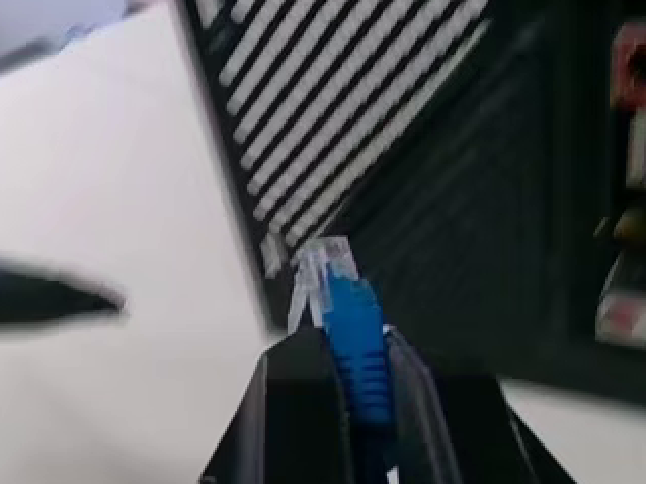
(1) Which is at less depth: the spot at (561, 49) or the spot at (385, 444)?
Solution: spot at (385, 444)
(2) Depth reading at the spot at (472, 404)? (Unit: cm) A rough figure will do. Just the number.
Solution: 7
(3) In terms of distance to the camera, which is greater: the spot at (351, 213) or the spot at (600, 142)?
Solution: spot at (351, 213)
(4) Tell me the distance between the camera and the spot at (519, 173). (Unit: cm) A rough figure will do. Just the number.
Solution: 24
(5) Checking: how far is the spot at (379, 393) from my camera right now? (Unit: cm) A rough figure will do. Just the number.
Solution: 9
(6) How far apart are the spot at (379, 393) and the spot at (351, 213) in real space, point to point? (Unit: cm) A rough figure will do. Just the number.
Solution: 19
